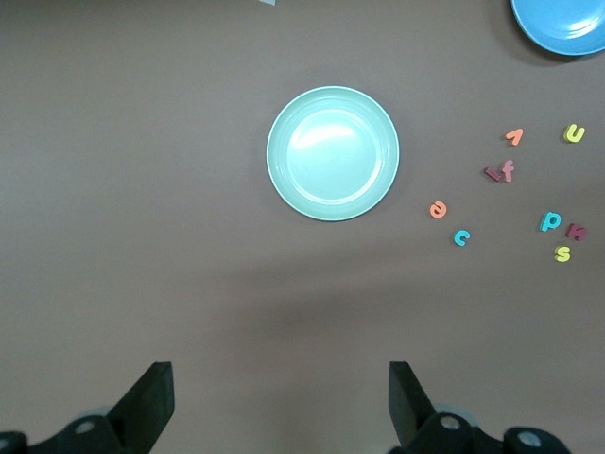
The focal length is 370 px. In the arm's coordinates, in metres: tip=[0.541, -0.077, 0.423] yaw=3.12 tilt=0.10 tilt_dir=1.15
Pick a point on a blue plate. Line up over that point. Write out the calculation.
Blue plate: at (333, 146)
Where the gripper would land: (309, 222)
Offset right in the picture ≈ 0.039 m
Offset up in the picture ≈ 0.118 m
Picture right, in the arm's axes = (cos(yaw), sin(yaw)) = (cos(3.12), sin(3.12)) = (-1.000, 0.022)
Picture up, in the arm's axes = (-sin(yaw), cos(yaw)) = (-0.022, -1.000)
Move = offset right × picture right + offset up × picture up = 0.039 × (-1.000, 0.022) + 0.118 × (-0.022, -1.000) = (-0.042, -0.117) m
Target = tip + move = (0.541, -0.077) + (-0.042, -0.117) = (0.499, -0.194) m
Distance to move = √((-0.042)² + (-0.117)²) = 0.124 m
Lined up before moving (within 0.02 m)? 0.124 ≥ 0.02, so no
